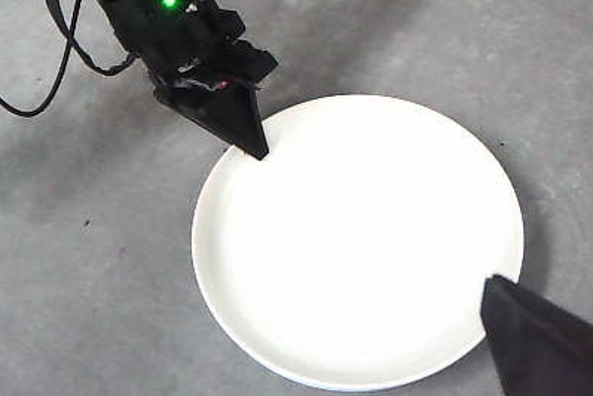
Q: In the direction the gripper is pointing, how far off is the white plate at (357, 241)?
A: Only counting the approach direction, the white plate at (357, 241) is forward of the fingertip plane by 0.287 metres.
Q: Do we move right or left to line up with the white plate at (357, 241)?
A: Relative to my fingers, the white plate at (357, 241) is on my right.
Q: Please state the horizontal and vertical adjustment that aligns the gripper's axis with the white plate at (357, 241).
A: The in-plane displacement from the gripper axis to the white plate at (357, 241) amounts to 0.081 metres right and 0.155 metres down.
